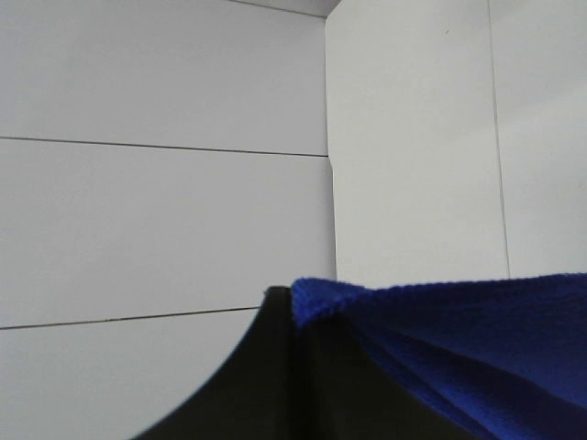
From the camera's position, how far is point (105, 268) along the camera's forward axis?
3.211ft

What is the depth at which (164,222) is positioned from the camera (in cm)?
103.9

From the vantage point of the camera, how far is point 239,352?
8.5 centimetres

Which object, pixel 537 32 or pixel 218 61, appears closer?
pixel 537 32

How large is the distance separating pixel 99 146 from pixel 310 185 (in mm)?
511

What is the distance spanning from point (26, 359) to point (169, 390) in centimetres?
29.0

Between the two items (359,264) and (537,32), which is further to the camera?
(359,264)

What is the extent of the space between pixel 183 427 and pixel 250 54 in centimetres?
118.3

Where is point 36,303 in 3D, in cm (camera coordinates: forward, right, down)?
(92.0, -51.4, 20.9)

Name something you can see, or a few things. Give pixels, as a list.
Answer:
- towel (477,358)

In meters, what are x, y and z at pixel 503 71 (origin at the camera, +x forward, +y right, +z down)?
(0.703, 0.325, -0.199)

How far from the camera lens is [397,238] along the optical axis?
0.957 m

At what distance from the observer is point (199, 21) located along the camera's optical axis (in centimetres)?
113.0

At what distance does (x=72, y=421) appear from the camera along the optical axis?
3.001ft

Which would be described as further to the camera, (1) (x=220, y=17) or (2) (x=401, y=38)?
(1) (x=220, y=17)

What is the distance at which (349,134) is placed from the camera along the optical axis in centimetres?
114.5

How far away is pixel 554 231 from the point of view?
623 mm

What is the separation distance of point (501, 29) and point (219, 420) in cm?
78.2
